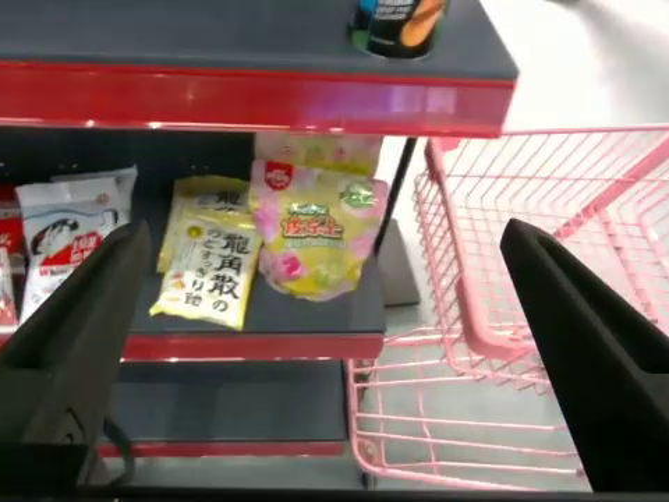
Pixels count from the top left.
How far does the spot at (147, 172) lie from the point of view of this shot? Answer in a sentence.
Along the camera's viewing axis, the spot at (147, 172) is 0.747 m out.
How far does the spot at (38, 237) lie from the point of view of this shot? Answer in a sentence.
Along the camera's viewing axis, the spot at (38, 237) is 0.618 m out.
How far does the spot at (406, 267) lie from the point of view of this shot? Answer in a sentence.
Along the camera's viewing axis, the spot at (406, 267) is 1.334 m out.
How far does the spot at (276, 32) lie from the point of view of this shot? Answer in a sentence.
Along the camera's viewing axis, the spot at (276, 32) is 0.319 m out.
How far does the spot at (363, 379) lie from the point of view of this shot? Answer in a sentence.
Along the camera's viewing axis, the spot at (363, 379) is 1.063 m out.
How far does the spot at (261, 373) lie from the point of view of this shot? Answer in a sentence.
Along the camera's viewing axis, the spot at (261, 373) is 1.001 m out.
